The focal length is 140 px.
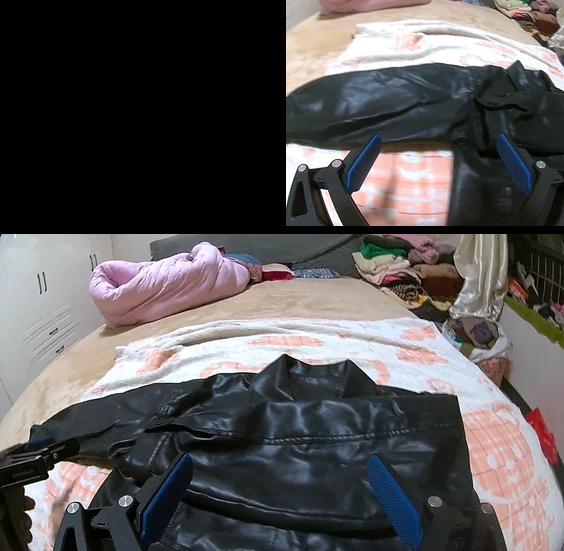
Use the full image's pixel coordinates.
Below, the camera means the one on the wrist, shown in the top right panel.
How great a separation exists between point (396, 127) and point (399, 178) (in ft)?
0.224

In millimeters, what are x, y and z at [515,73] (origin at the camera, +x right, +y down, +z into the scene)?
(236, -100, 306)

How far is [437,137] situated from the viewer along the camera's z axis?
0.188 m

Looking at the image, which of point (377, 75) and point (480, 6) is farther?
point (480, 6)

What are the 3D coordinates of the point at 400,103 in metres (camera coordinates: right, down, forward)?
(-0.037, -0.014, 0.213)

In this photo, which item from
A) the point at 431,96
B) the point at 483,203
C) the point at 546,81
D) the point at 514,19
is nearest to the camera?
the point at 483,203

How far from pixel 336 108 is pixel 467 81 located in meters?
0.237

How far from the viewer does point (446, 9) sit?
0.796m

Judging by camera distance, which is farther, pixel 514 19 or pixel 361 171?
pixel 514 19

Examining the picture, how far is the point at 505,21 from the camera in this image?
2.907ft

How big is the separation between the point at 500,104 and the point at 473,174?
0.126 metres

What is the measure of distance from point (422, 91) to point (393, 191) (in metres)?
0.159

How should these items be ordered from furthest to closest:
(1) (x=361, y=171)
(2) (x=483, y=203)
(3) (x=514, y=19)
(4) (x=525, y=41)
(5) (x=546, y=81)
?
(3) (x=514, y=19) > (4) (x=525, y=41) > (5) (x=546, y=81) > (2) (x=483, y=203) > (1) (x=361, y=171)

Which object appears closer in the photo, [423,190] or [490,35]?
[423,190]

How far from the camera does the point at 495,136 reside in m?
0.178

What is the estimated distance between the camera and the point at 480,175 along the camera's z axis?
159mm

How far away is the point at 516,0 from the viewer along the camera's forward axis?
95.4cm

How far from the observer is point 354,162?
76mm

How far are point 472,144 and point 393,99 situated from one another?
5.32 inches

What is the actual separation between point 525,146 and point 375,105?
0.238 m

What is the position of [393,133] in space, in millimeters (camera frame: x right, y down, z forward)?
(-43, 28, 186)

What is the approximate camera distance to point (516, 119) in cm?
20.0

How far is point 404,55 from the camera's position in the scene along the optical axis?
327mm
